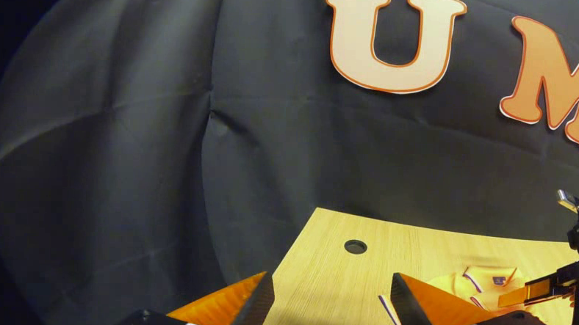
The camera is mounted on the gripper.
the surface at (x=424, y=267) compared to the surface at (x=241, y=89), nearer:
The surface at (x=424, y=267).
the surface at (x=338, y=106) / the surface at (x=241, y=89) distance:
25.8 centimetres.
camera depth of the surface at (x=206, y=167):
62.9 centimetres.
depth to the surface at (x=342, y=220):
63.4 centimetres.
